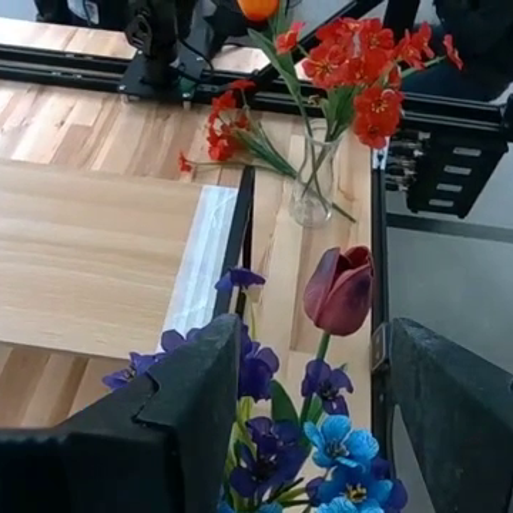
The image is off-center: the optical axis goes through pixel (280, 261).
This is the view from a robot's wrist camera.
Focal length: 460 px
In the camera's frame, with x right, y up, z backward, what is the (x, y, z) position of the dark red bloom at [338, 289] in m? 0.029, -0.015, -0.226
